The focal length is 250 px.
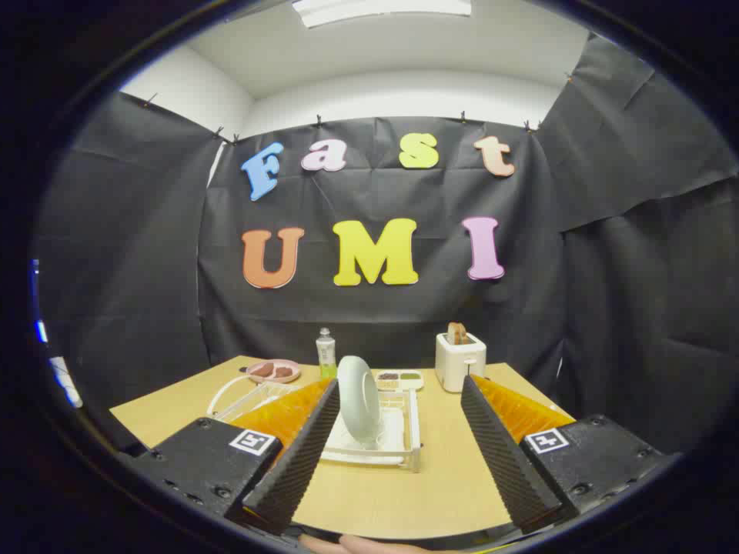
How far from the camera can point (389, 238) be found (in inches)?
39.96

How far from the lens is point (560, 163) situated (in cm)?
78.8

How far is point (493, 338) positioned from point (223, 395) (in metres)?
1.049

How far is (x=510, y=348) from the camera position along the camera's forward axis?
916 millimetres

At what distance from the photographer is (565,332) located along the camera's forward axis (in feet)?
2.723

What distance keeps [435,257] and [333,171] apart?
66.0cm

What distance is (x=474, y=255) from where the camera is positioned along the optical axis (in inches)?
38.12

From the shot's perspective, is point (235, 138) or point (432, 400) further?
point (235, 138)

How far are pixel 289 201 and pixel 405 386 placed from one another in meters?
1.002

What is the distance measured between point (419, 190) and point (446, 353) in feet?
2.575

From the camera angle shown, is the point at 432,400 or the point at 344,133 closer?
the point at 432,400

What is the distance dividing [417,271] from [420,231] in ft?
0.625

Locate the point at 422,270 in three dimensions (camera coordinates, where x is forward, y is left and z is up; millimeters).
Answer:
(991, -212, 31)

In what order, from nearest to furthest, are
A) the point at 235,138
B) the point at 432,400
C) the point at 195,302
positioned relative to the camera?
the point at 432,400
the point at 195,302
the point at 235,138

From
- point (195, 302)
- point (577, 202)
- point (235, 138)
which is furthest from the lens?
point (235, 138)

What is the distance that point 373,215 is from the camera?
3.376ft

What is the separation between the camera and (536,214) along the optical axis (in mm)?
919

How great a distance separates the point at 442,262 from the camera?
3.223ft

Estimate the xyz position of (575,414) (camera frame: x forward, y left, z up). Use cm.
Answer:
(59.8, -84.4, -68.0)

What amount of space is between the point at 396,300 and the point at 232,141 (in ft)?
4.888

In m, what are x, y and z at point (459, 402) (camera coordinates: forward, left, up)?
(0.569, -0.236, -0.398)

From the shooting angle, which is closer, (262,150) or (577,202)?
(577,202)

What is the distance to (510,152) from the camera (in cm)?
96.4
